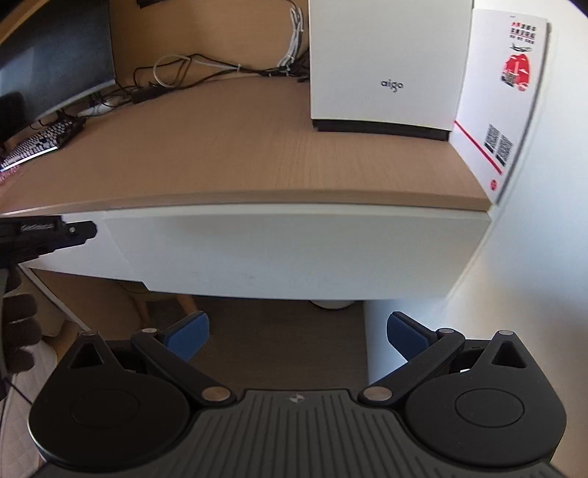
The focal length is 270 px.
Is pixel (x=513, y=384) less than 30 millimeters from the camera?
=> no
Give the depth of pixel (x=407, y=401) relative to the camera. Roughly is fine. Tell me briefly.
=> Around 52 millimeters.
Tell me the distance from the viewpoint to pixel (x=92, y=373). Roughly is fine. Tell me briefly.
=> Around 52 millimeters.
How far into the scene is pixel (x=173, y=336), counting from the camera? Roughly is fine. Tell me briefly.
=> Its depth is about 92 millimeters.
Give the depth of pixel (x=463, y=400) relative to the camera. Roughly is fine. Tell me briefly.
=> Around 48 millimeters.
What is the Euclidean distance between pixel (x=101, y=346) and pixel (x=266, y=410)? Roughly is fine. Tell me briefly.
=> Approximately 57 millimeters.
